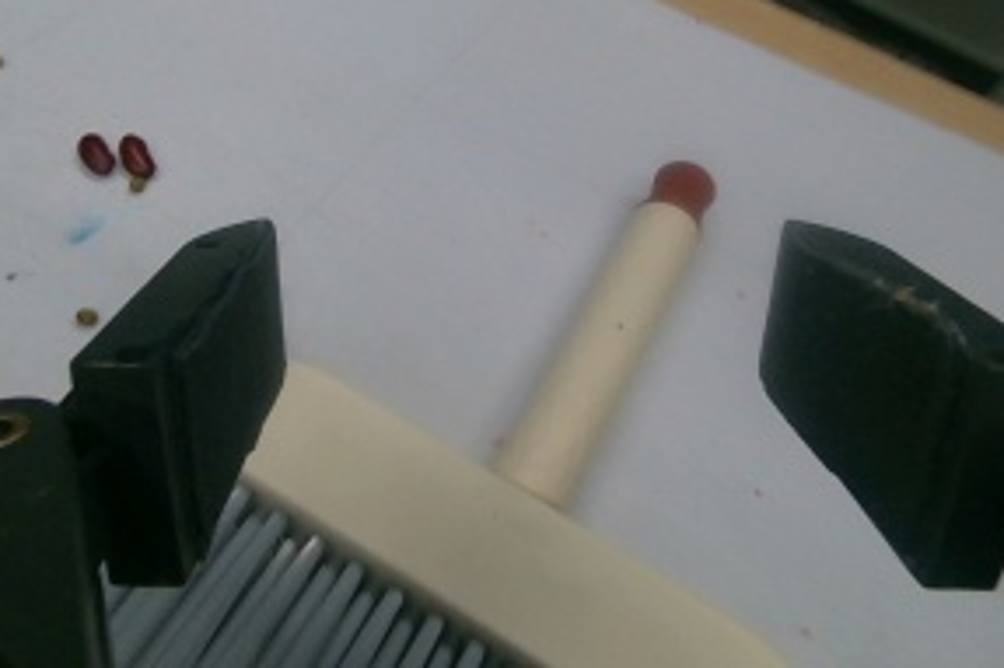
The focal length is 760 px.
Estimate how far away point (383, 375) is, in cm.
20.7
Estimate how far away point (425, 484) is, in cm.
16.9
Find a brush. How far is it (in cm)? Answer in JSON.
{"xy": [425, 526], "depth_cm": 16.3}
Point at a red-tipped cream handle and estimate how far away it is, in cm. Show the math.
Location: (613, 330)
Edges: (577, 308), (644, 346)
Size in pixels = sqrt((644 - 577)^2 + (346 - 308)^2) = 77 px
Actual size: about 2.3 cm
Distance from the camera = focal length * actual size / size in pixels = 760 * 2.3 / 77 = 22.7 cm
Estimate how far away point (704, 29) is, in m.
0.373
